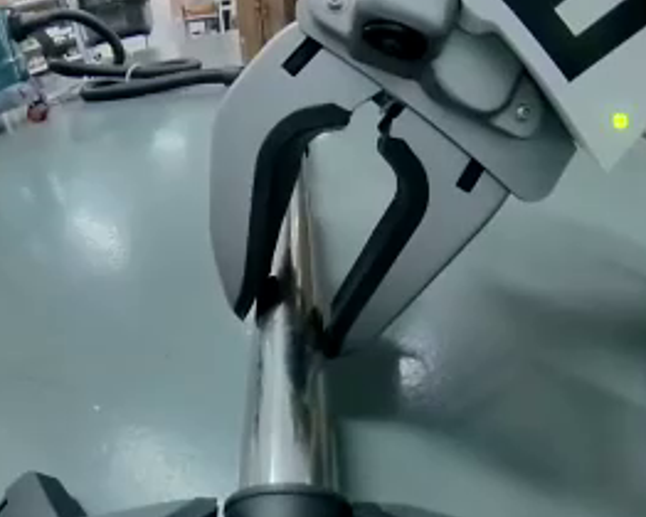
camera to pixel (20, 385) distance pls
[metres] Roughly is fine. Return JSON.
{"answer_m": 0.18}
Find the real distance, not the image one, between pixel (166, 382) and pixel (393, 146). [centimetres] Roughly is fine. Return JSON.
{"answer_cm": 16}
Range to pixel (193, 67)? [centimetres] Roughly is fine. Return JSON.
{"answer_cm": 115}
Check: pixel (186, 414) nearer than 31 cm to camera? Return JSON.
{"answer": true}
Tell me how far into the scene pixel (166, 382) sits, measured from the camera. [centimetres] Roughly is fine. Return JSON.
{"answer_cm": 19}
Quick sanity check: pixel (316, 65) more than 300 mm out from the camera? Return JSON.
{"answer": false}
